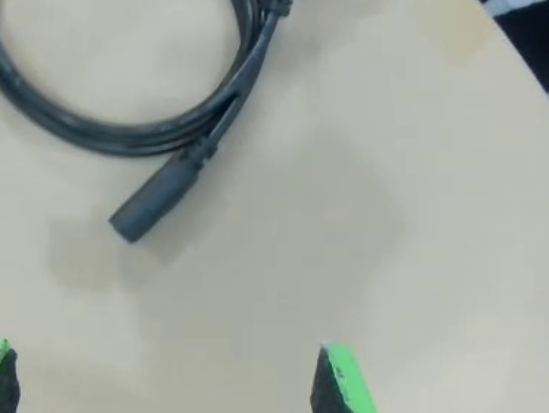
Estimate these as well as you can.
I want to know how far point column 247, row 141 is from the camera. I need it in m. 0.264
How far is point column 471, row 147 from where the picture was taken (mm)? 279
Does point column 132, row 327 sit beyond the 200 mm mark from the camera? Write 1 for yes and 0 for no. 1
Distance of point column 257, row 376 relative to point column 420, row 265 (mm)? 105
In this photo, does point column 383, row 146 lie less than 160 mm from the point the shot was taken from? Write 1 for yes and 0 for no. 0
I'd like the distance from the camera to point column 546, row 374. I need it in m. 0.299
